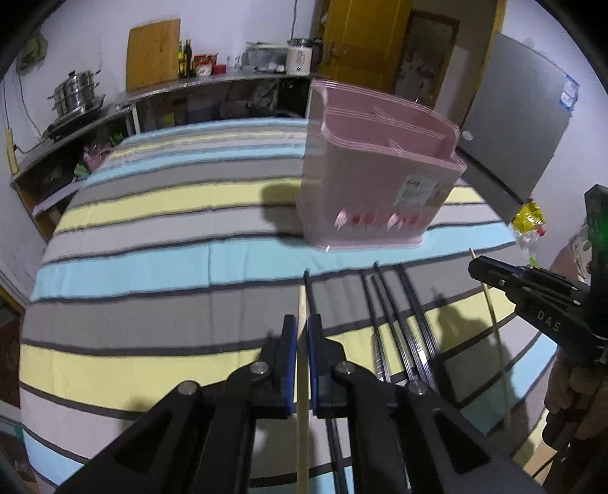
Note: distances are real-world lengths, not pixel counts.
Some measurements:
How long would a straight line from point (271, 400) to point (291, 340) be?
0.034 m
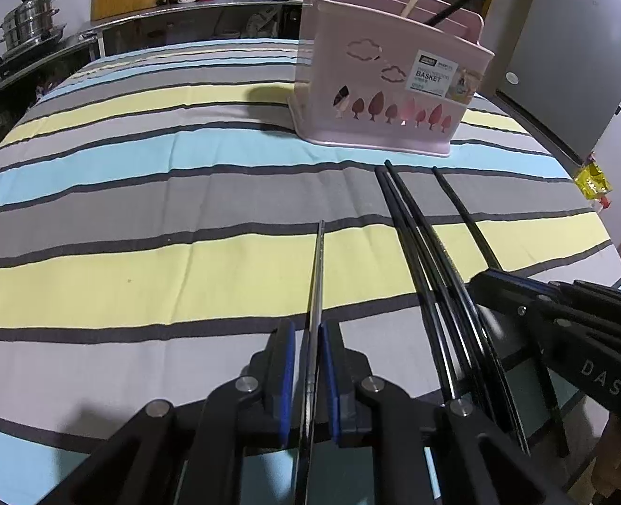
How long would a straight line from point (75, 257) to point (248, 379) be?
0.123 m
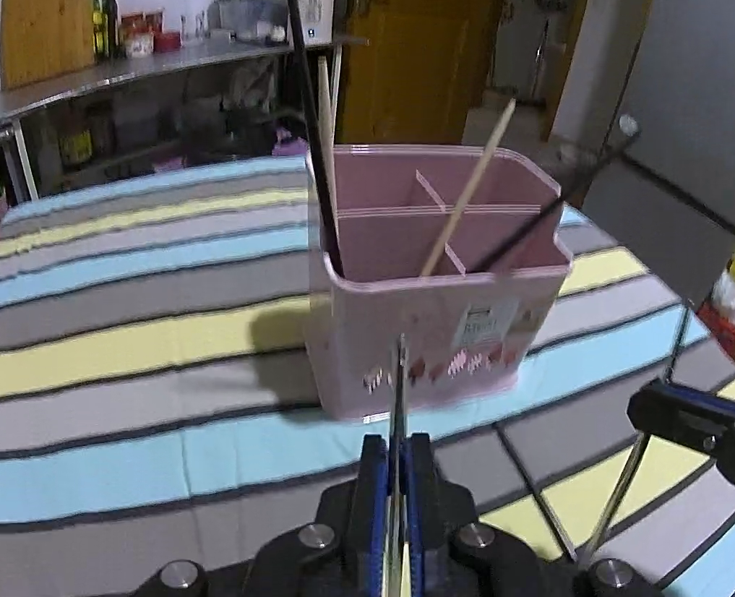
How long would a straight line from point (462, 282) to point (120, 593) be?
0.248 m
